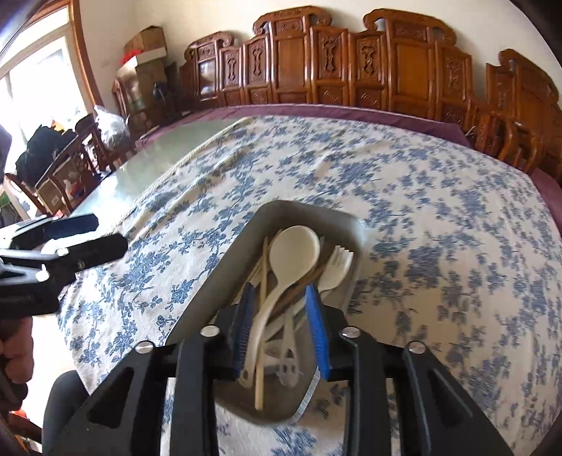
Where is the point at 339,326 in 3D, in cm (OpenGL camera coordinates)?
(2.4, -4.1, -8.3)

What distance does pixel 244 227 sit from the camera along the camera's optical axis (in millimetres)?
229

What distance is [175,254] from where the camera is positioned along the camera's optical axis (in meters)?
0.291

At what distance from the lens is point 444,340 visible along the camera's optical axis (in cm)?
15.5

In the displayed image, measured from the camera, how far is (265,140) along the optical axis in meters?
0.518

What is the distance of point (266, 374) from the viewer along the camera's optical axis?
161 millimetres

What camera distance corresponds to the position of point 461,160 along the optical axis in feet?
1.240

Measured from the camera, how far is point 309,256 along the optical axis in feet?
0.738

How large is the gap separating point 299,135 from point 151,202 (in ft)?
1.239

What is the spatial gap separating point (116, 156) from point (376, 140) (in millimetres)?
1721

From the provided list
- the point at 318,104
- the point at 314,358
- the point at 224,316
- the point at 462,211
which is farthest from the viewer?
the point at 318,104

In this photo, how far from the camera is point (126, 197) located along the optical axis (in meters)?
0.454

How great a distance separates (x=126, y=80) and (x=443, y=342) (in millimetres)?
2269

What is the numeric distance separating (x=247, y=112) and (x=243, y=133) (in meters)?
0.721

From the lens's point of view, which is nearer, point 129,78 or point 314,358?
point 314,358

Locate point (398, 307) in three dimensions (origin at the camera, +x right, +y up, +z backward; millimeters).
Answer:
(122, -81, -194)

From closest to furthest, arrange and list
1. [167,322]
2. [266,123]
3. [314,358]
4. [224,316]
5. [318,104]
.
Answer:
[224,316], [314,358], [167,322], [266,123], [318,104]

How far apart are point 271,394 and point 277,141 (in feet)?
1.630

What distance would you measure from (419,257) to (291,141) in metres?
0.384

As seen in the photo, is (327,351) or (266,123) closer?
(327,351)

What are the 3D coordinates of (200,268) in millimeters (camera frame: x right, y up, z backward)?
(-103, -51, -267)

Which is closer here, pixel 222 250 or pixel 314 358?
pixel 314 358

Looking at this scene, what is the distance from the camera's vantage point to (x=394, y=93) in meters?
0.897
